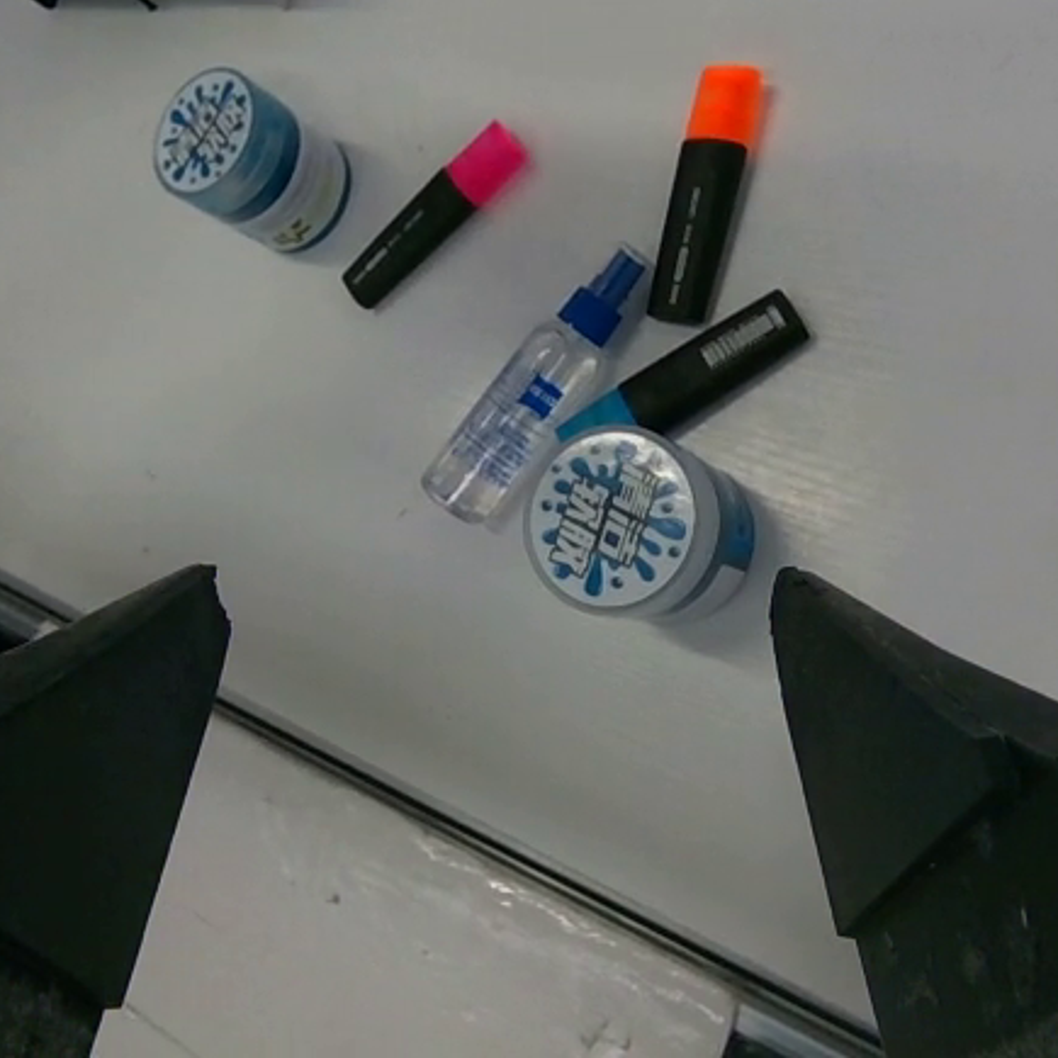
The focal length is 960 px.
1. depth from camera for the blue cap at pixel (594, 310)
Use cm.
Close to 38.1 centimeters.
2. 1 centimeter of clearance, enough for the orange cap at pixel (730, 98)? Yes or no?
No
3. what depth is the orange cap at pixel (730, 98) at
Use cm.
37.8 centimeters, roughly.
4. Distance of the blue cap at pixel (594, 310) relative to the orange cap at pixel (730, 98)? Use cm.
It comes to 10.0 centimeters.
